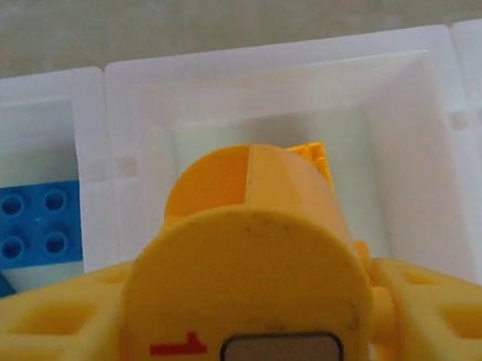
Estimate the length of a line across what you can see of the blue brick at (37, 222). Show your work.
Physical span ≈ 3.1 cm
Edge pixels: (36, 185), (40, 265)
Apparent span = √((40 - 36)² + (265 - 185)²) = 80 px
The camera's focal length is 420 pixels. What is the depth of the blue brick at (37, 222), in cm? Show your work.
Distance from the camera = focal length × physical span / apparent span = 420 × 3.1 / 80 = 16.3 cm
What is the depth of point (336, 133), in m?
0.216
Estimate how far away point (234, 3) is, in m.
0.231
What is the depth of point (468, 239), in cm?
13.7
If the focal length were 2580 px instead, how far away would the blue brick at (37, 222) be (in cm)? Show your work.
Distance from the camera = focal length × physical span / apparent span = 2580 × 3.1 / 80 = 100.0 cm
